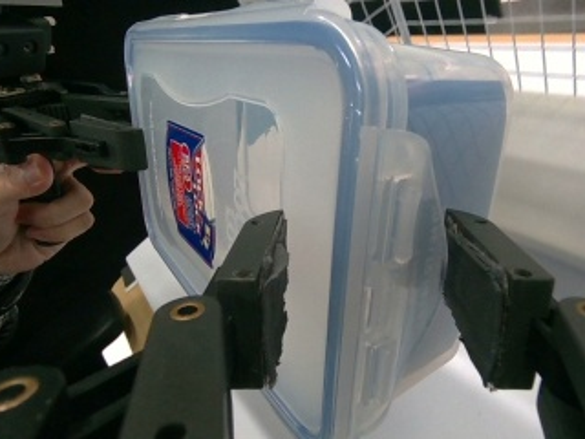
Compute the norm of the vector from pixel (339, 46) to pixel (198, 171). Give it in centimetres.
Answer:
12.4
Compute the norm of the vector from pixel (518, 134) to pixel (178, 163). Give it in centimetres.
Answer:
28.1
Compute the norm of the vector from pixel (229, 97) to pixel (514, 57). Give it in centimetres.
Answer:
38.6
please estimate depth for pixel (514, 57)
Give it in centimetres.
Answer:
40.2
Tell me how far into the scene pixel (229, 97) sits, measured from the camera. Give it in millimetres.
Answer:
146
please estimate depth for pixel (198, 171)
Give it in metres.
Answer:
0.192
